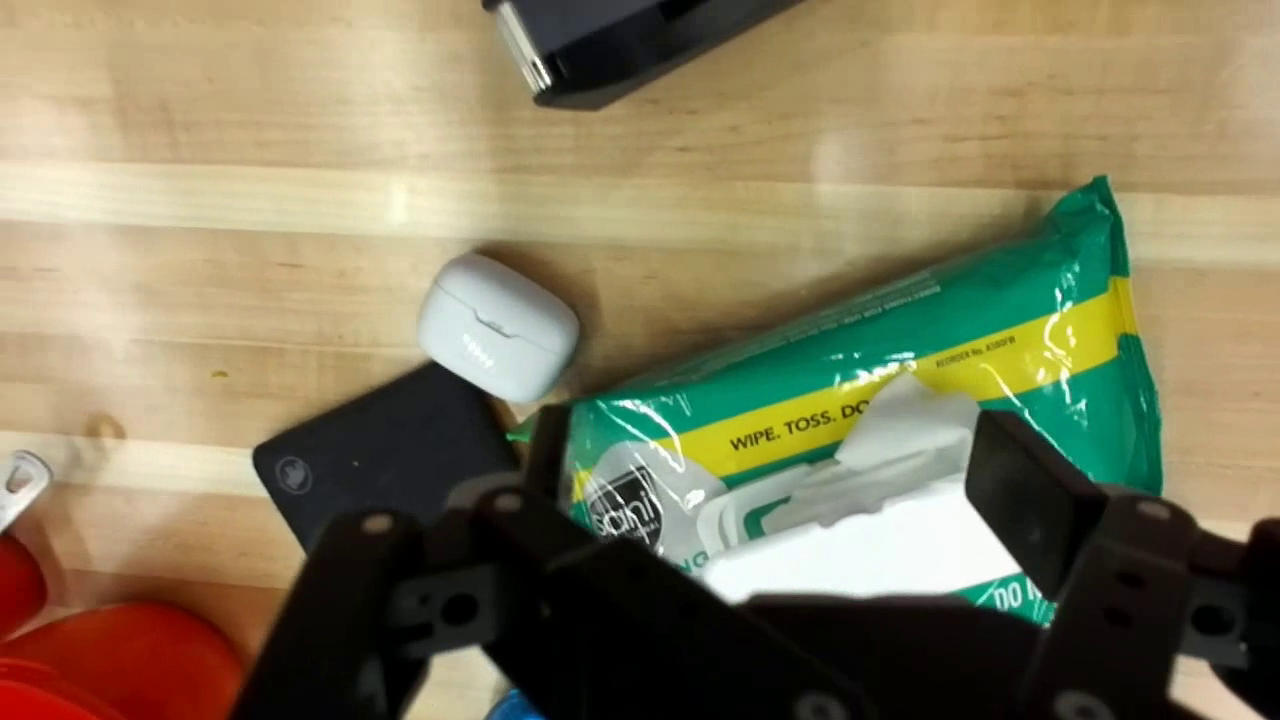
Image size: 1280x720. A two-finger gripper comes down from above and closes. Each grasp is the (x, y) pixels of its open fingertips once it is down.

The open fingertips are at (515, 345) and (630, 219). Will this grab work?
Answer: No

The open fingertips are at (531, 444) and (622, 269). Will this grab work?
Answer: No

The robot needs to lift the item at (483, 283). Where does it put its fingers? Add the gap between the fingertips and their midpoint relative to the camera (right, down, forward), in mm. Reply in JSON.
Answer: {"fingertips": [[457, 382], [551, 250]], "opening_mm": 73, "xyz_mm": [-59, -18, 310]}

